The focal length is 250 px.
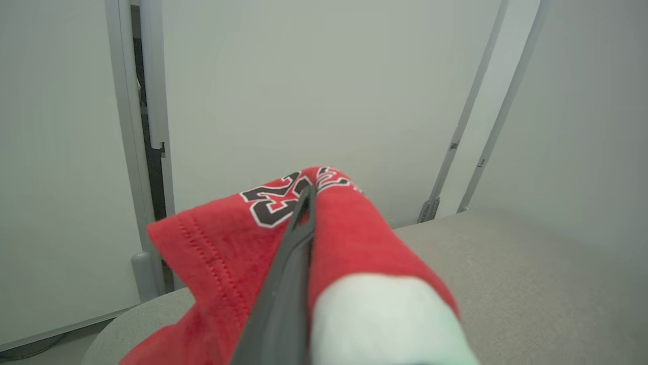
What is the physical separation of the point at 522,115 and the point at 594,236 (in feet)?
1.39

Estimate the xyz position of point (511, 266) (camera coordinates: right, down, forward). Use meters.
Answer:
(0.405, 0.183, 0.515)

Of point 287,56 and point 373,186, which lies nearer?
point 287,56

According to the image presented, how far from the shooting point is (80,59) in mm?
367

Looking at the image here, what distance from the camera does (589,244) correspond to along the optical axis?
670 millimetres

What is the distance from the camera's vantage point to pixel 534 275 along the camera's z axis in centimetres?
49.4

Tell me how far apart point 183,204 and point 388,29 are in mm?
666

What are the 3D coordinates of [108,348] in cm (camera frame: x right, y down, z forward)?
(-28.7, 22.5, 31.4)

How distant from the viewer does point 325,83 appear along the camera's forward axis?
0.62 meters

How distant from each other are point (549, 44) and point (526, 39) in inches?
2.81

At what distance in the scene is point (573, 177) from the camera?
71.3 centimetres

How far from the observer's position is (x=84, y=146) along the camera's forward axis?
418 millimetres

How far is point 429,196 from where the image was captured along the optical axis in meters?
1.18

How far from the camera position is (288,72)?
1.816 ft

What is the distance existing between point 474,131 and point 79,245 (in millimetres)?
1246

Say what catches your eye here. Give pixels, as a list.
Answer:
- jersey (228, 244)

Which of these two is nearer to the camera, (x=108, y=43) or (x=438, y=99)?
(x=108, y=43)

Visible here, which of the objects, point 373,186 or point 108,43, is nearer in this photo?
point 108,43
